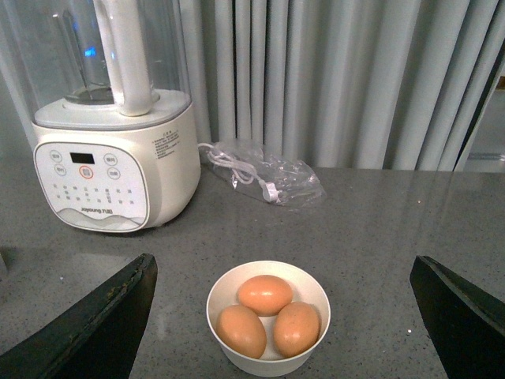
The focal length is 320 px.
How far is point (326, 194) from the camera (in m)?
0.569
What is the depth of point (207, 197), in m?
0.559
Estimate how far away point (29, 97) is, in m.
0.456
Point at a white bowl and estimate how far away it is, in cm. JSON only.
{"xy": [272, 365], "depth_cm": 26.0}
